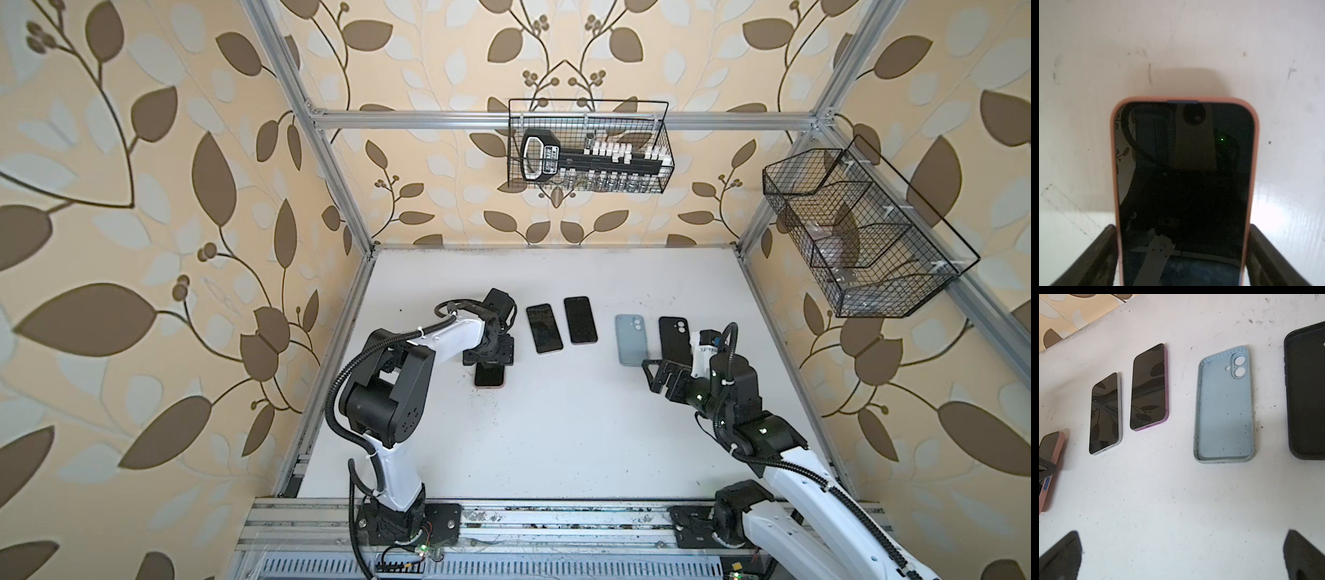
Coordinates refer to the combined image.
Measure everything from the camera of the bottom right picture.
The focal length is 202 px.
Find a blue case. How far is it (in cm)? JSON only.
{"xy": [1225, 411], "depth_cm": 26.1}
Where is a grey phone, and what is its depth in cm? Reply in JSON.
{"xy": [1105, 413], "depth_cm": 37.3}
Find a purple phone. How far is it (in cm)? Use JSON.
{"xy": [1150, 386], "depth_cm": 33.9}
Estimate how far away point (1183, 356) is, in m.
0.340
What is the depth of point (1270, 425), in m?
0.230
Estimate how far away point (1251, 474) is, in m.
0.220
